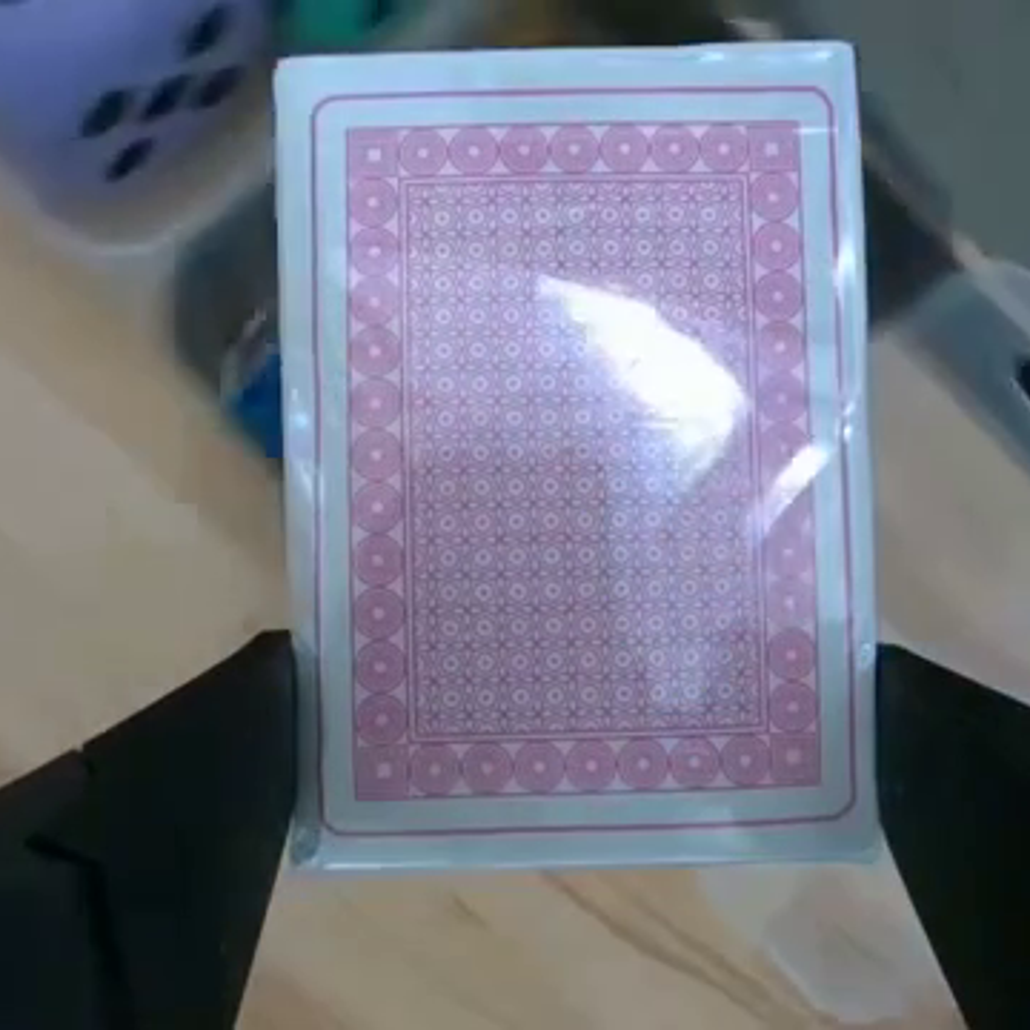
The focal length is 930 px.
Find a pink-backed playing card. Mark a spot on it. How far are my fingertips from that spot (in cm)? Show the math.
Where the fingertips would meet: at (586, 676), depth ≈ 10.9 cm
Pink-backed playing card: at (567, 462), depth ≈ 10.2 cm
Forward = object depth − fingertip depth = 10.2 − 10.9 = -0.7 cm
Right of the fingertips ≈ -0.3 cm
Down from the fingertips ≈ -2.5 cm
Distance = √(forward² + right² + down²) = √((-0.7)² + (-0.3)² + (-2.5)²) = 2.6 cm
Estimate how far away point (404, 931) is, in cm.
30.4
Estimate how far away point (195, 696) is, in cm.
8.7
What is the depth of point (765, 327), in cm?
10.2
